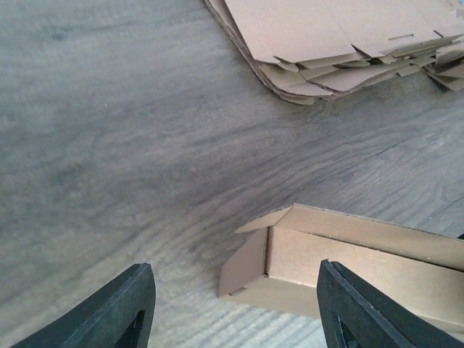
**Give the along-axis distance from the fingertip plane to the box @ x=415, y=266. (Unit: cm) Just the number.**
5.9

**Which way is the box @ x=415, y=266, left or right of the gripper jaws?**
right

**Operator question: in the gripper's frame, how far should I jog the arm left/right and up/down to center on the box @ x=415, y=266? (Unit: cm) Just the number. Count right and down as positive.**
10.7, 4.8

